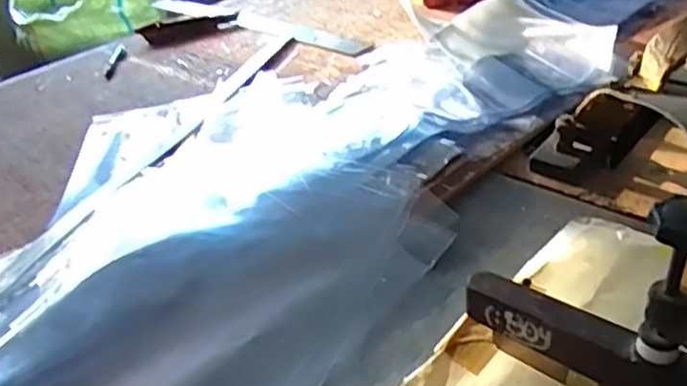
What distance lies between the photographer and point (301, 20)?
108.1 centimetres

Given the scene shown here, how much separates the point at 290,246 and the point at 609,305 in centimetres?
26.4

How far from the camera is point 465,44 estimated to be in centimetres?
82.7

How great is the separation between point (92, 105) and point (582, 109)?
65.3 cm

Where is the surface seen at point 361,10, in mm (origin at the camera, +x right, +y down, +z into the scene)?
(31, -311, 1101)

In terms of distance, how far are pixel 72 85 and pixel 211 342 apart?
2.084 feet

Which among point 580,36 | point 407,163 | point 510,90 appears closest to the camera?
point 407,163

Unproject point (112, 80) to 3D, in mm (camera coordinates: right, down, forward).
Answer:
(-346, -168, 989)

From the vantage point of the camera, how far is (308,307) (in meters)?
0.51

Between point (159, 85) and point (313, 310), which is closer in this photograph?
point (313, 310)

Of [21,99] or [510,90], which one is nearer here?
[510,90]

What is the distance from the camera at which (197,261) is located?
553 millimetres

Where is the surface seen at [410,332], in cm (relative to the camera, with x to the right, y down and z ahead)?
(5.1, 10.5, 49.0)

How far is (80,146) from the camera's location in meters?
0.78

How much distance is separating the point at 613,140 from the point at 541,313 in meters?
0.31

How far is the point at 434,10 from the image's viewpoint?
1.06 m

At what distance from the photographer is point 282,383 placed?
0.46 metres

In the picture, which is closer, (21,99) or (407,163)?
(407,163)

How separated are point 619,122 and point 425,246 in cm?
25.2

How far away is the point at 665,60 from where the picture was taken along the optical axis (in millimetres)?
672

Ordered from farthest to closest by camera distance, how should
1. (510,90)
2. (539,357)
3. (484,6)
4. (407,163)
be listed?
(484,6)
(510,90)
(407,163)
(539,357)

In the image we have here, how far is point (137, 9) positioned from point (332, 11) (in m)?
1.22

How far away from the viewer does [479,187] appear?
625mm
